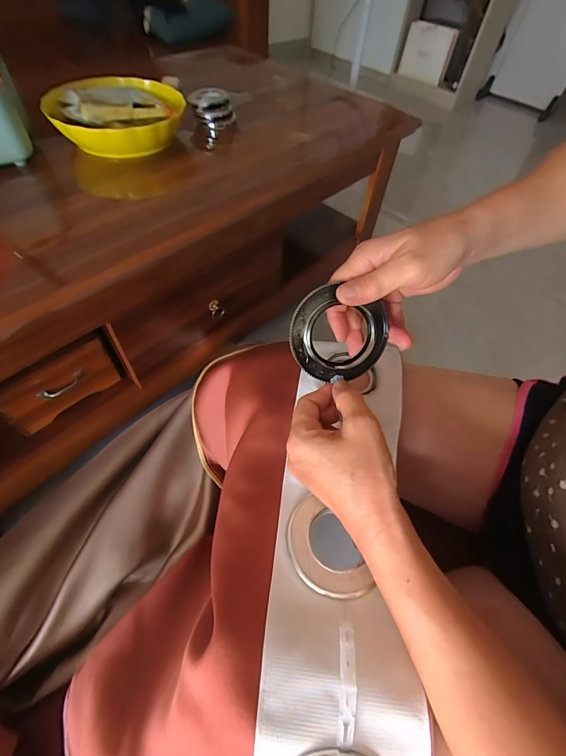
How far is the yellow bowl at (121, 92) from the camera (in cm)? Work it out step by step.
Edges: (39, 106), (186, 106)
True span ≈ 26.8 cm
Span in pixels = 186 - 39 = 147 px
Focal length ≈ 350 px
Distance from the camera = focal length * true span / span in pixels = 350 * 26.8 / 147 = 63.8 cm
